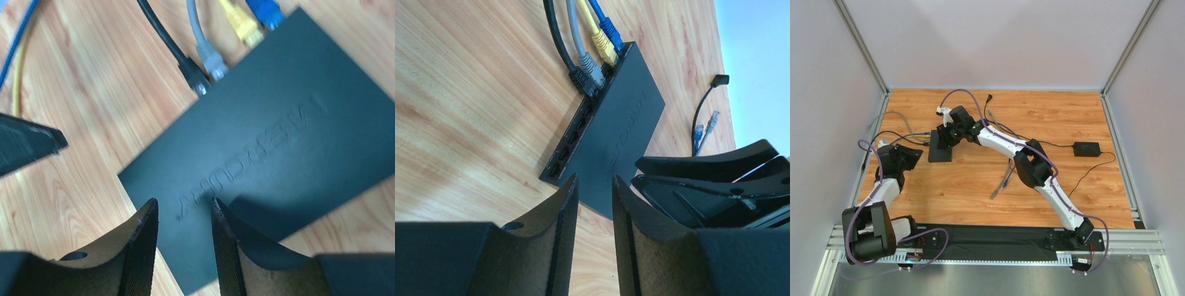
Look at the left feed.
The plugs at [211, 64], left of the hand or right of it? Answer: Right, that's it.
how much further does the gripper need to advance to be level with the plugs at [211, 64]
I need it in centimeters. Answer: 8.4 cm forward.
